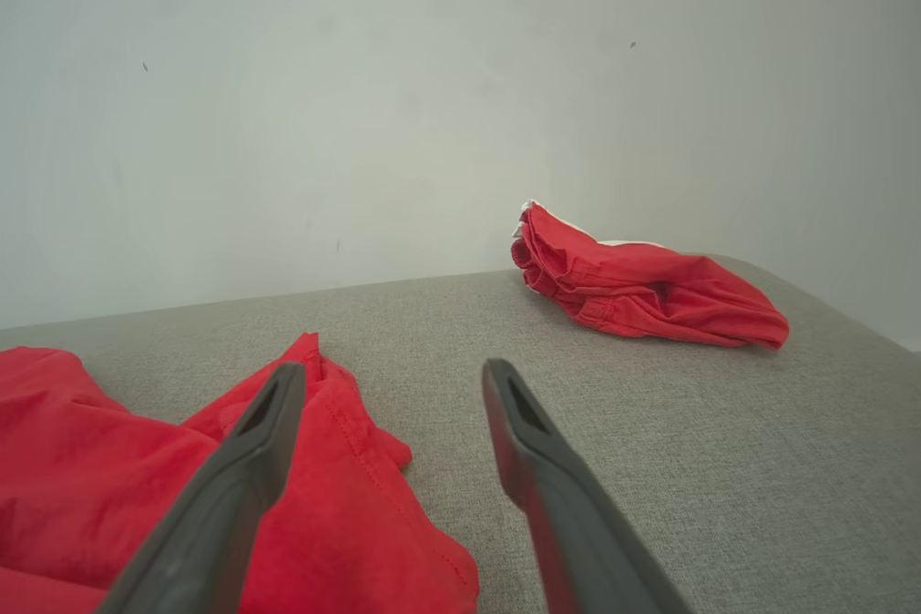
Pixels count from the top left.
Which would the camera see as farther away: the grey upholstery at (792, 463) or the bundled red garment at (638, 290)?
bundled red garment
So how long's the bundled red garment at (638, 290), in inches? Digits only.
8.0
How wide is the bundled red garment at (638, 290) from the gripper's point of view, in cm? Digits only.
6.3
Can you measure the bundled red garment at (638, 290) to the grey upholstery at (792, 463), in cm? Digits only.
13.2
